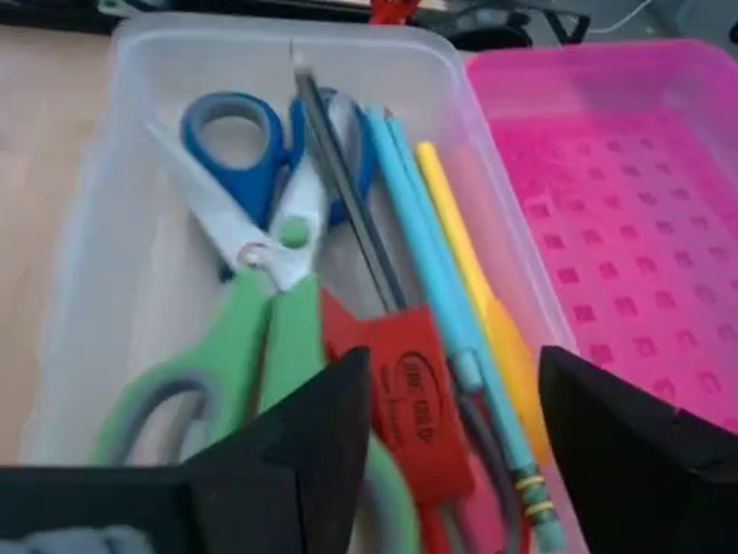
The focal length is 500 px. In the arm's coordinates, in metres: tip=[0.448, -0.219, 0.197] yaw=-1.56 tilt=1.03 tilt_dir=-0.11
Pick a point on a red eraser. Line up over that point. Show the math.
Red eraser: at (417, 403)
Where the gripper would land: (427, 408)
Gap right in the picture ≈ -0.003 m
Gap up in the picture ≈ 0.001 m
Picture right, in the arm's axes = (cos(yaw), sin(yaw)) = (cos(-1.56), sin(-1.56)) = (0.011, -1.000)
Picture up, in the arm's axes = (-sin(yaw), cos(yaw)) = (1.000, 0.011)
Move = gap right × picture right + gap up × picture up = -0.003 × (0.011, -1.000) + 0.001 × (1.000, 0.011) = (0.001, 0.003) m
Target = tip + move = (0.448, -0.219) + (0.001, 0.003) = (0.449, -0.216) m
Distance to move = √(0.001² + 0.003²) = 0.003 m
Lined up to begin with (within 0.02 m)? 0.003 < 0.02, so yes
